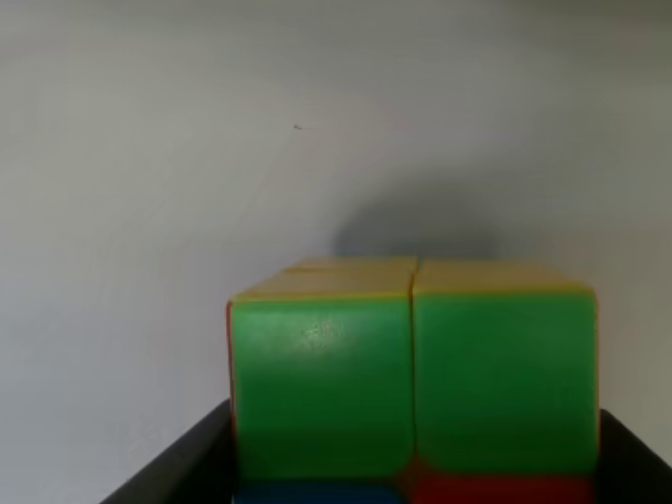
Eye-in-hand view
camera range to point (x=574, y=451) (cm) ... 8.2
camera range to point (x=641, y=46) (cm) ... 17.4
camera range to point (x=382, y=435) (cm) ... 8.6
